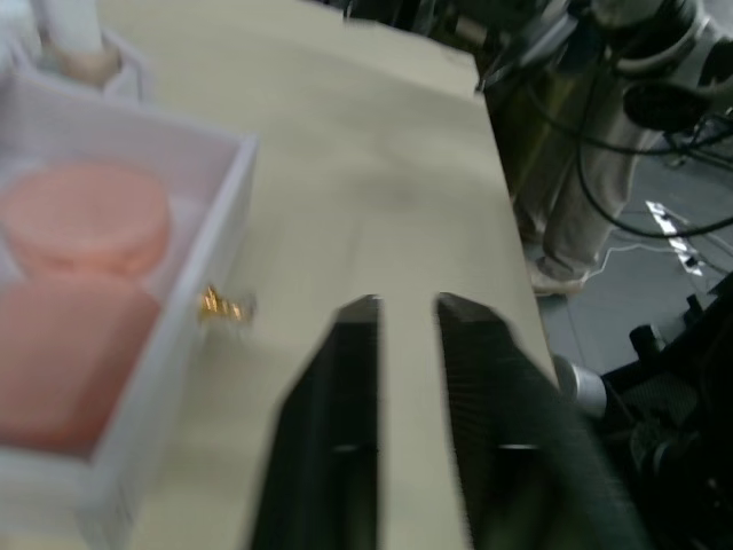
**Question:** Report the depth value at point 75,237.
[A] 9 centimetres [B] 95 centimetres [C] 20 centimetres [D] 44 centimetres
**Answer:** C

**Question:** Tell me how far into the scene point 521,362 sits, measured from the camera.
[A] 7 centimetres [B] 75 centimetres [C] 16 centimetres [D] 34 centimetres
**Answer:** A

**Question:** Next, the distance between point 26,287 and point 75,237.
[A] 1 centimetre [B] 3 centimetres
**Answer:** B

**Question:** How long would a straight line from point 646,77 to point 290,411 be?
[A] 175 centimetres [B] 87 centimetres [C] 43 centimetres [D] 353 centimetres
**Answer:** C

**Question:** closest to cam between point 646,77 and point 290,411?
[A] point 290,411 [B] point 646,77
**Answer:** A

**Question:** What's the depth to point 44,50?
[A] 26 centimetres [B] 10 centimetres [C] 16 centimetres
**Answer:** A

